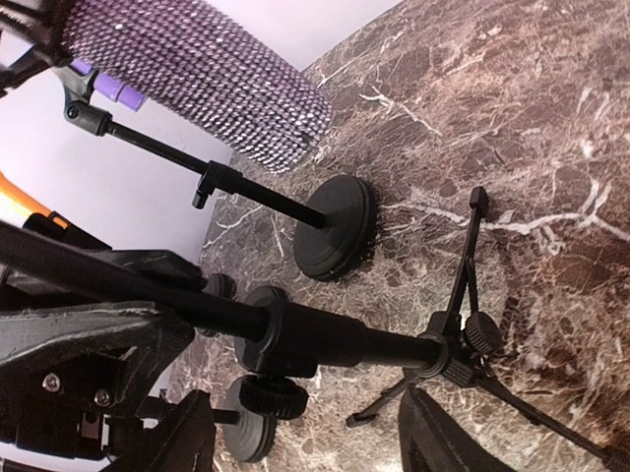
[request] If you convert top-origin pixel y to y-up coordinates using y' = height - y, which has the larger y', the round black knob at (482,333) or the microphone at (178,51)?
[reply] the microphone
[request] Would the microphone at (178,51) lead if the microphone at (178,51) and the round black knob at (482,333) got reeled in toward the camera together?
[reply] yes
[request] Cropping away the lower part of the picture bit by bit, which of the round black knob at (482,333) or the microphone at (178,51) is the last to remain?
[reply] the microphone
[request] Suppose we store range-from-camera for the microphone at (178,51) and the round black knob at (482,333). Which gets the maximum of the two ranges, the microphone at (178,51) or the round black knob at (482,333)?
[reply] the round black knob
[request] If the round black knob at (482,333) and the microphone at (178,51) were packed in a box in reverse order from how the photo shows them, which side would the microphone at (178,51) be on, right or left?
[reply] right
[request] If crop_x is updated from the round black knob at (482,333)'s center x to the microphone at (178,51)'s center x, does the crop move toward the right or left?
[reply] left
